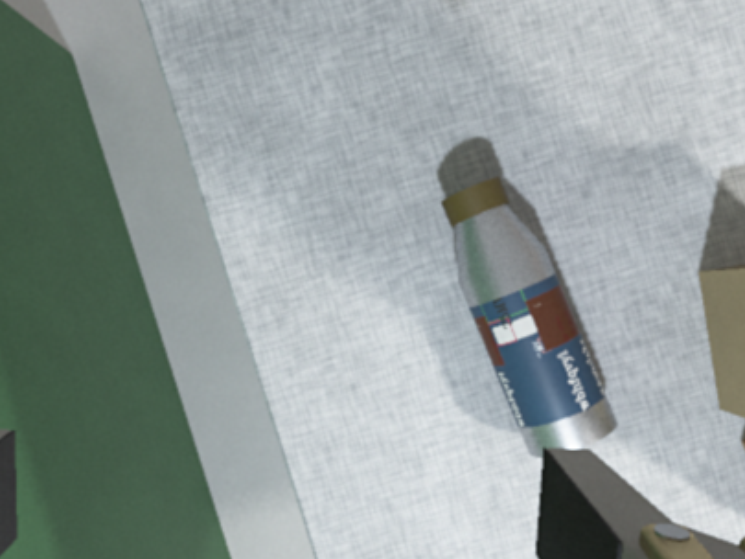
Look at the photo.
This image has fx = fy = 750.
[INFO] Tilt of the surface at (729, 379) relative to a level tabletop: 90 degrees
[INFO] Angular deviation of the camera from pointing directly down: 1 degree
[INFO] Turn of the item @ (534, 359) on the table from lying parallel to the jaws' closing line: 65 degrees
